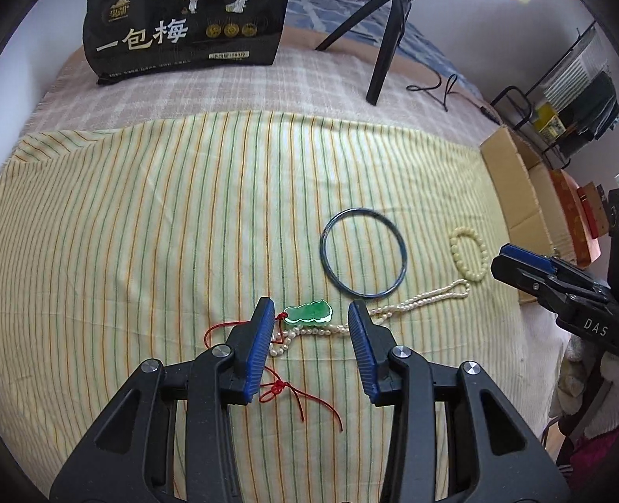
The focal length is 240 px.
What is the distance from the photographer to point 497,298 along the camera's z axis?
20.1cm

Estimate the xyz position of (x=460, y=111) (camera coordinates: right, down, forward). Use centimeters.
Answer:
(28.4, -25.8, 33.2)

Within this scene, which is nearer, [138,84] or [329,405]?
[329,405]

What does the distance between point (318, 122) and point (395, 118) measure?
11.1 centimetres

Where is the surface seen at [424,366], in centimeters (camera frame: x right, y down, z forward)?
(3.6, 3.6, 6.4)

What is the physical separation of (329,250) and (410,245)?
0.234ft

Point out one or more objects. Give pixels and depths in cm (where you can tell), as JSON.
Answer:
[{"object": "dark blue bangle", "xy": [364, 253]}, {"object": "green jade pendant", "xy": [309, 312], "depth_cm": 14.7}, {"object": "cream bead bracelet", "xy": [468, 255]}, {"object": "pearl necklace", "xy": [419, 300]}, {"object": "red cord", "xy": [278, 387]}]

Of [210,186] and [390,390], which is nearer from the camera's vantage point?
[390,390]

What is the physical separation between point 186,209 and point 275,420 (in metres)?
0.146

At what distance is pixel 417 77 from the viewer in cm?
32.5

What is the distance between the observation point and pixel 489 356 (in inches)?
6.96

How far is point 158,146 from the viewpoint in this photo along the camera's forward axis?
15.1 cm

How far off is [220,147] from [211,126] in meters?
0.027

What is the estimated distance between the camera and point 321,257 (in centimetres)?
16.2

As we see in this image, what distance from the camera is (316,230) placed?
0.168 meters

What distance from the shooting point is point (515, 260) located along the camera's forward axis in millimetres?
122

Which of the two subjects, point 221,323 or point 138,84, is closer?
point 221,323

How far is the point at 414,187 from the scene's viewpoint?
0.210m
